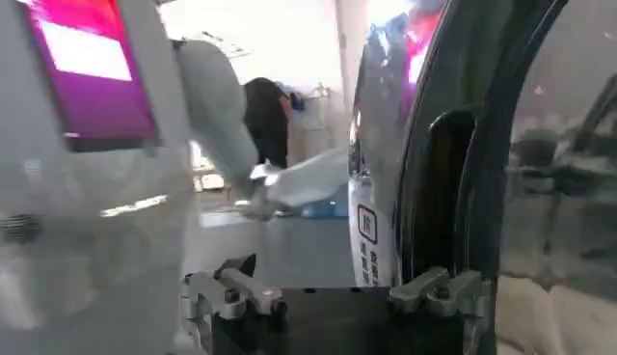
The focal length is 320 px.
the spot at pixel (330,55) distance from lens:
143 inches
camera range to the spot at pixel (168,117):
12 inches
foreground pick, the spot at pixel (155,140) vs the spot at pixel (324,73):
the spot at pixel (155,140)
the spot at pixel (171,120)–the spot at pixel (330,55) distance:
142 inches
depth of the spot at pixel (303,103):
147 inches
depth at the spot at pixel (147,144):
11 inches
